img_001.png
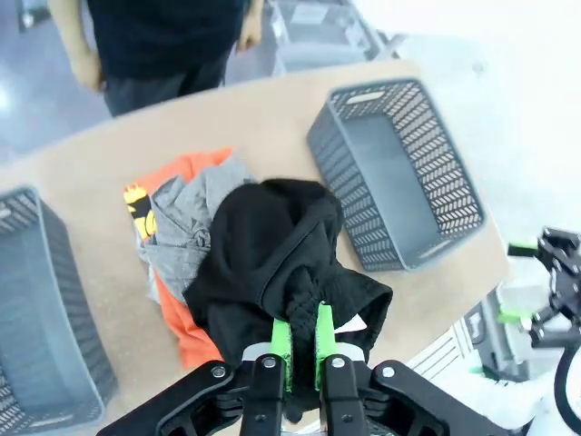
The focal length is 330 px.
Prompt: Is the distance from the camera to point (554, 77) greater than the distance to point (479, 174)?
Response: Nope

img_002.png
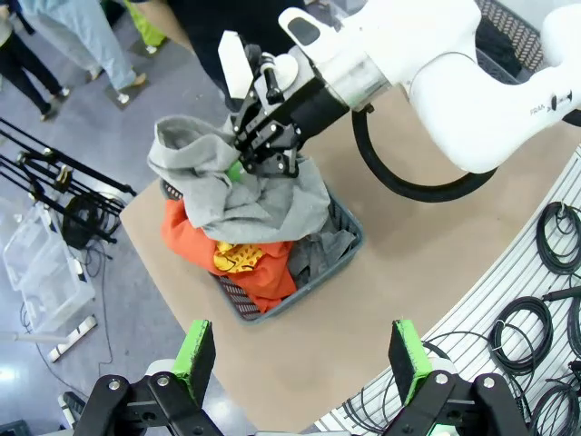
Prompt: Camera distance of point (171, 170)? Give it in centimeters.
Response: 37.2 cm

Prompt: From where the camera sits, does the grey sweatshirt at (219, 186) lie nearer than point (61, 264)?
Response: Yep

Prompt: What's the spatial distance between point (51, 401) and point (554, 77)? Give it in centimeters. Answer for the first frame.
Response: 196.7 cm

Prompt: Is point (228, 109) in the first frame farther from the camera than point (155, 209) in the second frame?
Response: Nope

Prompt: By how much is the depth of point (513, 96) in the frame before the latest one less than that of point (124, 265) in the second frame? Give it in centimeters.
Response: 34.6 cm

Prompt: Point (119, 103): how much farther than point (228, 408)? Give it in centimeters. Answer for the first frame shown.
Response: 58.5 cm

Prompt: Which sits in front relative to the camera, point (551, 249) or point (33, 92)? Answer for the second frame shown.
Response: Point (551, 249)

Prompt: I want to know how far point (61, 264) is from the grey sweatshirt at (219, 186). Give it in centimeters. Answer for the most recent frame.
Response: 188.5 cm

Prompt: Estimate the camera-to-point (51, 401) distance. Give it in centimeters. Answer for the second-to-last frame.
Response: 35.5 cm

